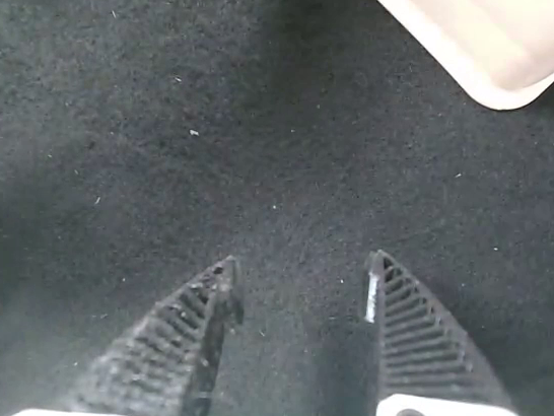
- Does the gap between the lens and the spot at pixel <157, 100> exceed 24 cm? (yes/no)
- No.
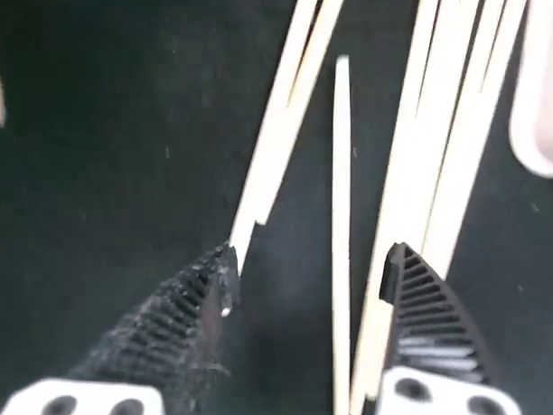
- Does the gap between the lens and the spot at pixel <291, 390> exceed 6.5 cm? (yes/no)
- Yes.
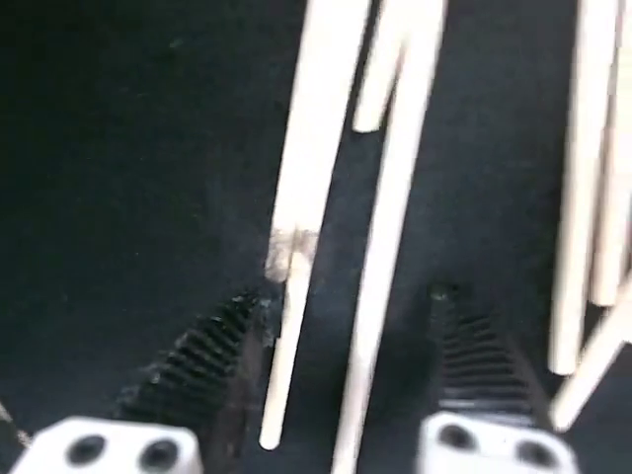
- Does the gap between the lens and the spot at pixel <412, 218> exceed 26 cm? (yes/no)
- No.
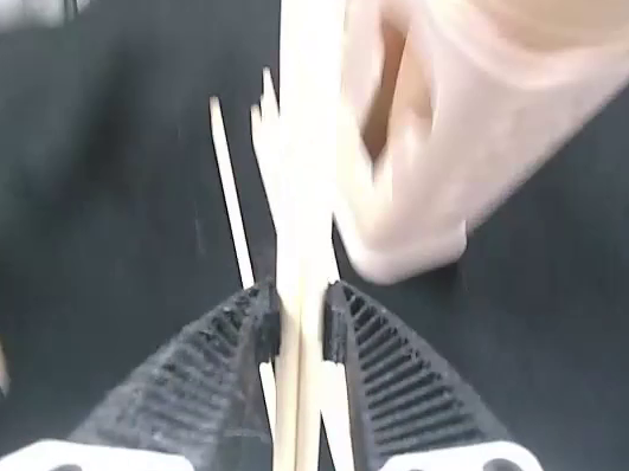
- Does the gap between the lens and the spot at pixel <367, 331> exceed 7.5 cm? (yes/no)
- Yes.
